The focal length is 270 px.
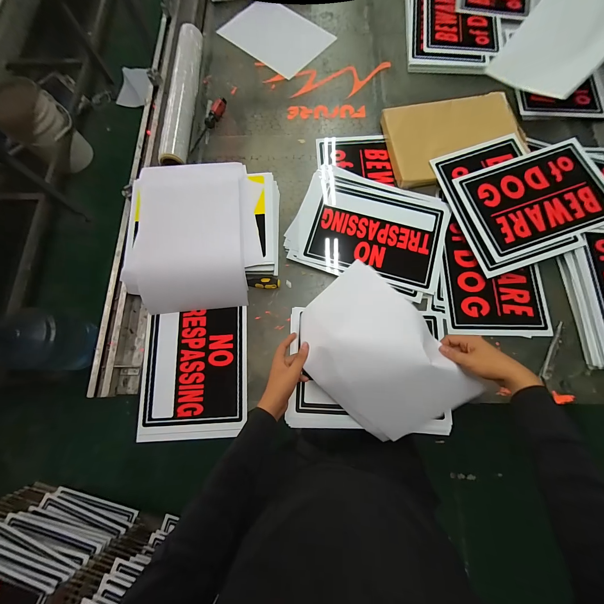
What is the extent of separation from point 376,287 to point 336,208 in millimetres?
302

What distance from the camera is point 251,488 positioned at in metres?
0.411

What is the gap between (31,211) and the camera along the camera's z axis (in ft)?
4.946

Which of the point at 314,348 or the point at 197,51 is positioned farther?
the point at 197,51

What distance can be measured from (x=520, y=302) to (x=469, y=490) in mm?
1153

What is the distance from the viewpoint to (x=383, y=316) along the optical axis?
52.9 cm

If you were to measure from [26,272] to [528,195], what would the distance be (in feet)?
6.977

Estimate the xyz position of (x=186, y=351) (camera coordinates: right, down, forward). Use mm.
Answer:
(-284, 122, 656)

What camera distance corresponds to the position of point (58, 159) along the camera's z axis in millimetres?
1596

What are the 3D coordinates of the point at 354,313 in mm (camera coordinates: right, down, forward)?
(106, 23, 540)

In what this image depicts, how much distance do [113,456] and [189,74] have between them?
2041mm

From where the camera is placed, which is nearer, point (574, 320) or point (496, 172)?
point (574, 320)

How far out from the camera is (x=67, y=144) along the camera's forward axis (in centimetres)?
164.6

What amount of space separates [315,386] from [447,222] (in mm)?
551

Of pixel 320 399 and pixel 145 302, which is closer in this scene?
pixel 320 399

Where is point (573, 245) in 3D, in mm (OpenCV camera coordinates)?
(683, -141, 673)

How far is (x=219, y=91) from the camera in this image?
2.925 ft

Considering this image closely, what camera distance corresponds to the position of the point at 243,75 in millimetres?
903

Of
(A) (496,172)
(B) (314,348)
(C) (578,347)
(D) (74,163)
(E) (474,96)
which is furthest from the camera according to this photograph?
(D) (74,163)

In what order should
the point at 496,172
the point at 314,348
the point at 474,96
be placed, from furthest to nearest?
the point at 474,96 > the point at 496,172 > the point at 314,348

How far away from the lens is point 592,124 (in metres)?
0.826

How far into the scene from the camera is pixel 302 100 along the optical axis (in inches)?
34.20

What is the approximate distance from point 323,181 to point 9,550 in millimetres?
1514
